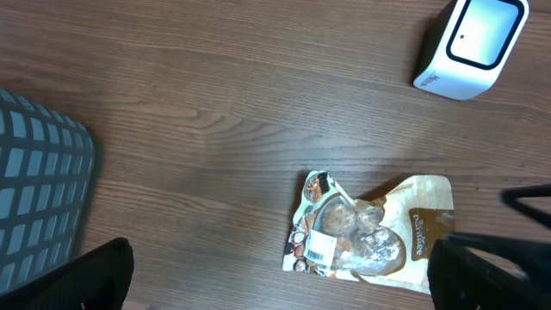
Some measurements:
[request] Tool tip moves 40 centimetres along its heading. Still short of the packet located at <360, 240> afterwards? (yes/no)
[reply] no
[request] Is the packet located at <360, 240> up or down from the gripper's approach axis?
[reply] down
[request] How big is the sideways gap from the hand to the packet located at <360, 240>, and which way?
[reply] 4.4 inches right
